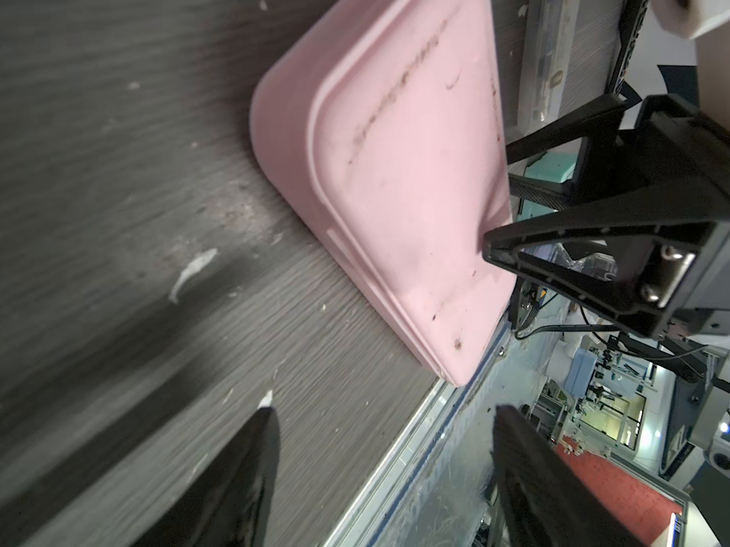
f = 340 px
Q: the pink pencil case at 379,132 less than 3.4 cm from the end effector fingertips
A: no
